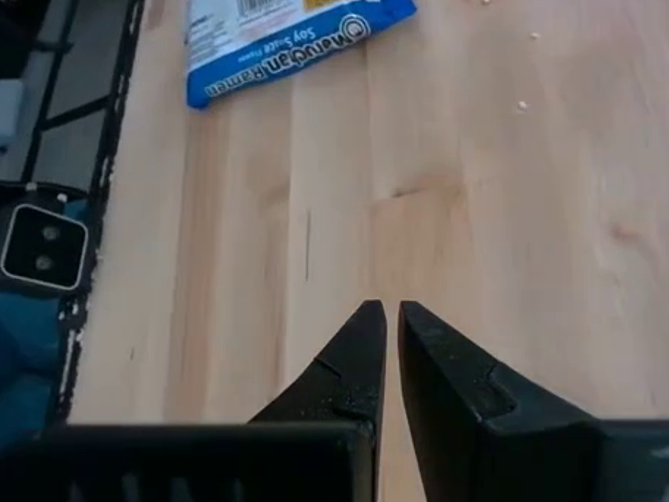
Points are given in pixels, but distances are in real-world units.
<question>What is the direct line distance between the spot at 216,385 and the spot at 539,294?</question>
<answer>15.3 cm.</answer>
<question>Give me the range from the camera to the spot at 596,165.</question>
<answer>18.0 cm.</answer>
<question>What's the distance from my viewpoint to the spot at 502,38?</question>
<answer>21.7 cm.</answer>
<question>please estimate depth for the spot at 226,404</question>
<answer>22.6 cm.</answer>
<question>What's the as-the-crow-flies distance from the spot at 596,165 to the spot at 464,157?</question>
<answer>5.3 cm.</answer>
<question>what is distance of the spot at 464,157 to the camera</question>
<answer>20.7 cm.</answer>
